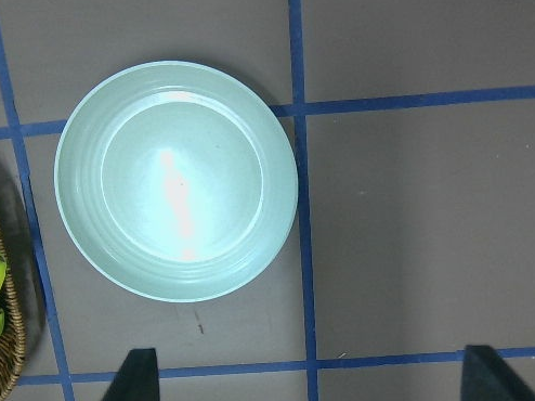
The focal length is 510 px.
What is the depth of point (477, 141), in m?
0.420
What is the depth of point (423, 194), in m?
0.433
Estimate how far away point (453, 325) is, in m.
0.467
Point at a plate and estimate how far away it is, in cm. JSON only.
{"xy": [175, 178], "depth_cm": 42.2}
